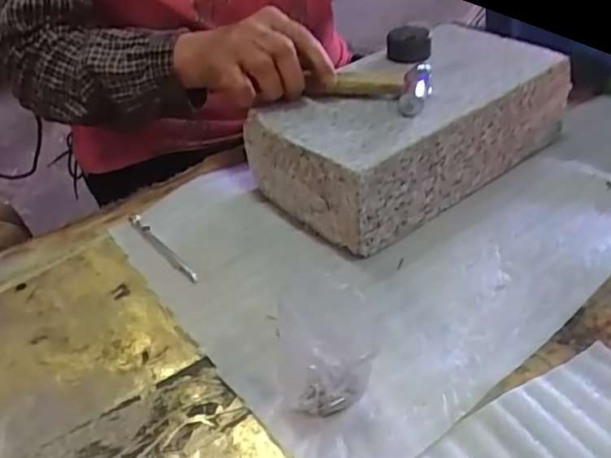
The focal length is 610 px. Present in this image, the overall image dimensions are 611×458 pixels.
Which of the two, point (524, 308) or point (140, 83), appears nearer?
point (524, 308)

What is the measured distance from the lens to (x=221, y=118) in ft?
2.263

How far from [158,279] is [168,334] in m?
0.060

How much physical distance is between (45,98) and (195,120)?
0.156m

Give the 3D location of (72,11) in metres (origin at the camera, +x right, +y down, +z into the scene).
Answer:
(-0.228, -0.213, 0.595)

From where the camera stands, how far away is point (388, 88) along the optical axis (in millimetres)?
469

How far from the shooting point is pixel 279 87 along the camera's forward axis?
47.0cm

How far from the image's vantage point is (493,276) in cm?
41.7

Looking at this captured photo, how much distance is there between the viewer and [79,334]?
16.47 inches

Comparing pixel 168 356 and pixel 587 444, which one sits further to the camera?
pixel 168 356

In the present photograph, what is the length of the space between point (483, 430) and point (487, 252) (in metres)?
0.149

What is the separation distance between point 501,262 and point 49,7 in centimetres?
49.2

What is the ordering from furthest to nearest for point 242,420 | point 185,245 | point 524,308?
1. point 185,245
2. point 524,308
3. point 242,420

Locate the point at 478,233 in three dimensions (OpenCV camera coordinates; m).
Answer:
(0.130, 0.003, 0.458)

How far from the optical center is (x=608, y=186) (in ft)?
1.539

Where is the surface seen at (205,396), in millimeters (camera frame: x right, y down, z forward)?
(-60, 101, 366)

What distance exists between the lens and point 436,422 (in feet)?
1.088

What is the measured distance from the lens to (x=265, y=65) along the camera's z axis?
1.477 feet

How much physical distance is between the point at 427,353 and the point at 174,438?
0.517ft

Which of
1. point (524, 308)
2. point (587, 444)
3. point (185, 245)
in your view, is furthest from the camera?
point (185, 245)

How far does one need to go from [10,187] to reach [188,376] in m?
1.452

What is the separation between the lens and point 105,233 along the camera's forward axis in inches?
19.91
